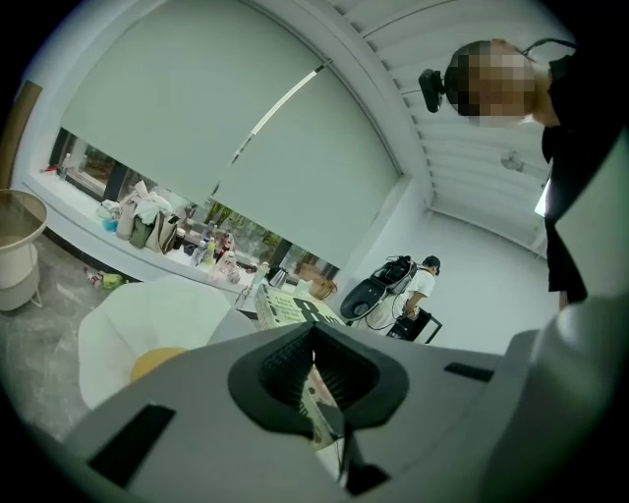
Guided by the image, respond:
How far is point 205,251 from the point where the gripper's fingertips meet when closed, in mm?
1230

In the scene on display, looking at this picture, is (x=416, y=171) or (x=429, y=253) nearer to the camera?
(x=416, y=171)

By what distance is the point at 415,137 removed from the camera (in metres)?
1.368

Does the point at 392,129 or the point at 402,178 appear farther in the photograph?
the point at 402,178

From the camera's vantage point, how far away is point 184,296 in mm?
634

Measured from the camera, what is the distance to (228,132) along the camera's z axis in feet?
2.671

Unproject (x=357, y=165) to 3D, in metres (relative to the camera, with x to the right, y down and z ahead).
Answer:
(0.475, -0.958, 1.487)

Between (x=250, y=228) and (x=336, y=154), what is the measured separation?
1177mm

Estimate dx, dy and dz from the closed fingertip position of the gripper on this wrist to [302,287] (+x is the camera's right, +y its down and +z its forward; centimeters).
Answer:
(-14.2, 33.8, 147.1)

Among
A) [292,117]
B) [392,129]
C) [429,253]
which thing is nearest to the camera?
[292,117]

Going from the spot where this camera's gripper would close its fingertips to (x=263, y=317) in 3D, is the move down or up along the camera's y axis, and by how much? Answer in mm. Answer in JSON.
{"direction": "down", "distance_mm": 44}

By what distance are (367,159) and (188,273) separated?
206.3 centimetres

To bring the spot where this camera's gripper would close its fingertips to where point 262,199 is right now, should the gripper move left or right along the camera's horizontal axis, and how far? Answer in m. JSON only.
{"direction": "left", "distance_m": 0.437}

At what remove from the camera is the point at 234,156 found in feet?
3.007

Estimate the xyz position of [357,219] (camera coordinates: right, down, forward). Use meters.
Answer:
(0.534, -0.399, 1.797)

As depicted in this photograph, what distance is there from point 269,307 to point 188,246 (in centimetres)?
126.3

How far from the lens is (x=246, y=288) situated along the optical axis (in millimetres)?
1180

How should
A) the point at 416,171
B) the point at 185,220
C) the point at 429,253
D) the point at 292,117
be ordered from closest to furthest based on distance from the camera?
the point at 292,117, the point at 185,220, the point at 416,171, the point at 429,253

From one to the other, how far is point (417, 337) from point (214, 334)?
6.944ft

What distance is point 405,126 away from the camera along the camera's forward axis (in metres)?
1.228

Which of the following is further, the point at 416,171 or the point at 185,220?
the point at 416,171

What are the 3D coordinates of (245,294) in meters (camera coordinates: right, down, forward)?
(-0.601, 0.373, 1.196)

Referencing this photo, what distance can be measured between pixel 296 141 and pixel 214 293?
4.252 feet

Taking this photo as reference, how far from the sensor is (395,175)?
1873 millimetres

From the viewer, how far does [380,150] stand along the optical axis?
5.136 ft

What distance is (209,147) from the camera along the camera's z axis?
2.623 feet

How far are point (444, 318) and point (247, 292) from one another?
269.1cm
